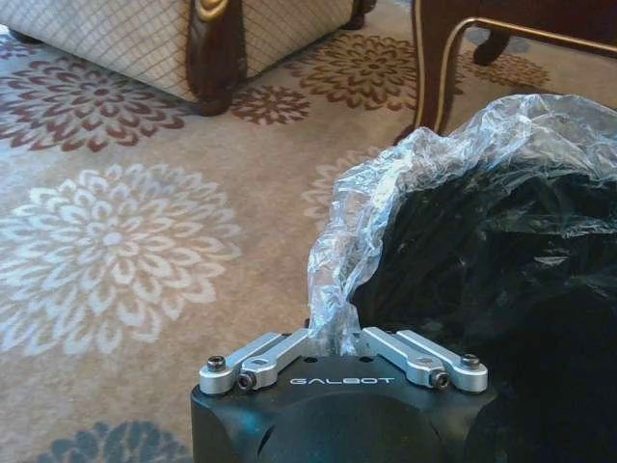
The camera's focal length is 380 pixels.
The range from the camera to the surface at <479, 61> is 1309 millimeters.
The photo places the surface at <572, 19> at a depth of 576 millimeters.
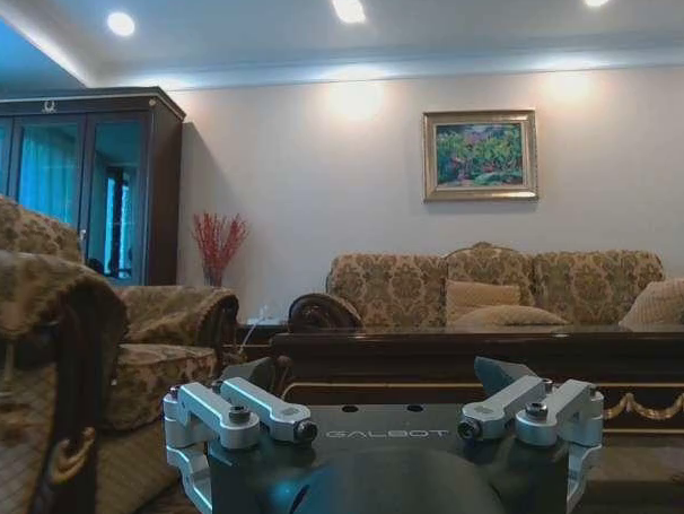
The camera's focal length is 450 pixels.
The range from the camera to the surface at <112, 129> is 3037 millimeters.
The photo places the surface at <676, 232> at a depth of 2956 millimeters.
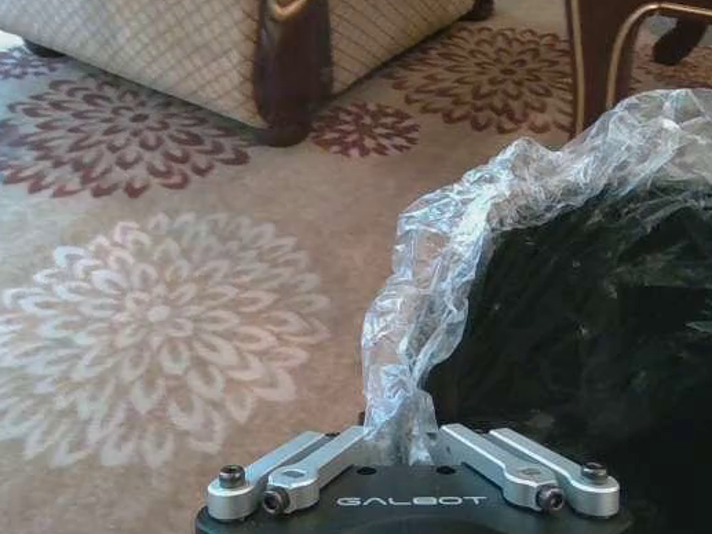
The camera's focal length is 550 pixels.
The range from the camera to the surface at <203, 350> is 685 millimeters.
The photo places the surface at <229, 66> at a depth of 917 millimeters.
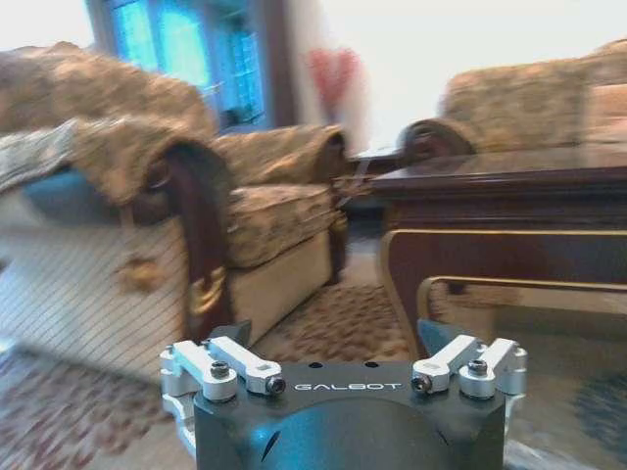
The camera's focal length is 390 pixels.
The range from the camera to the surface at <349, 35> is 2783 millimeters.
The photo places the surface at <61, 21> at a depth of 3072 millimeters.
